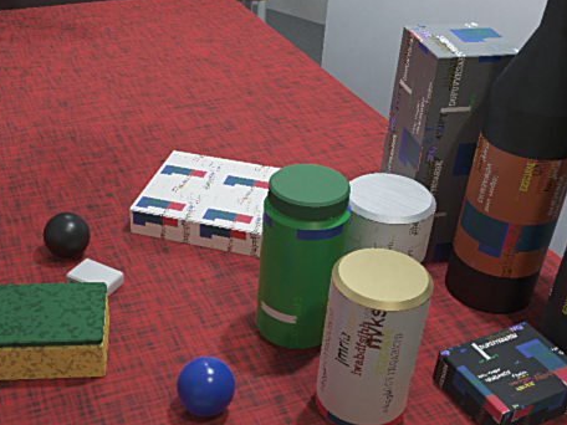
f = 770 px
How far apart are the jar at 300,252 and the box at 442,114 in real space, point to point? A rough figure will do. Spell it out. Eighteen centimetres
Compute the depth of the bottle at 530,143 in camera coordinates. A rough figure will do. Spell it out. Fifty-nine centimetres
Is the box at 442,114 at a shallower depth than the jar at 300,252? No
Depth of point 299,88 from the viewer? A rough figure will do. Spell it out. One hundred six centimetres
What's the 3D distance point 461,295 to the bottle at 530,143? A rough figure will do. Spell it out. Sixteen centimetres
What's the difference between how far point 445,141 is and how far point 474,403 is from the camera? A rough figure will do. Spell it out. Ten centimetres
